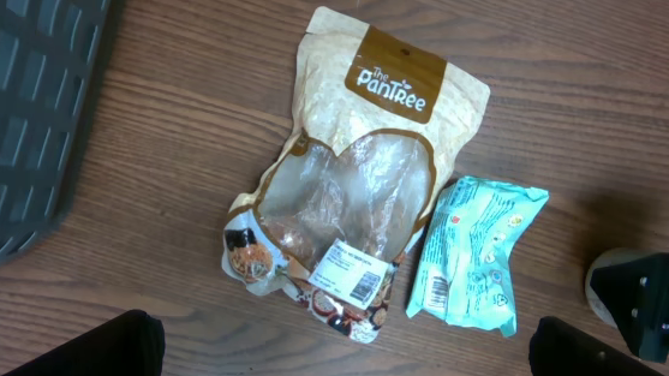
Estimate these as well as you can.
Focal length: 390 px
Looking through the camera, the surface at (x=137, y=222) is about 30.0cm away.
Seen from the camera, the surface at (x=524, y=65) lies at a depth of 32.4cm.
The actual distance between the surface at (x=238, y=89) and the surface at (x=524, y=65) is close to 23.7cm.
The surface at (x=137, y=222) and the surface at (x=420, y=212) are 21.7cm apart.
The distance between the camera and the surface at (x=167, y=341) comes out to 29.8cm.
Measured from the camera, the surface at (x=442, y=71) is 30.6cm away.
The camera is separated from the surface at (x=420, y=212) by 29.6cm.
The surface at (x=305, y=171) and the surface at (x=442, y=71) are 13.5cm apart.
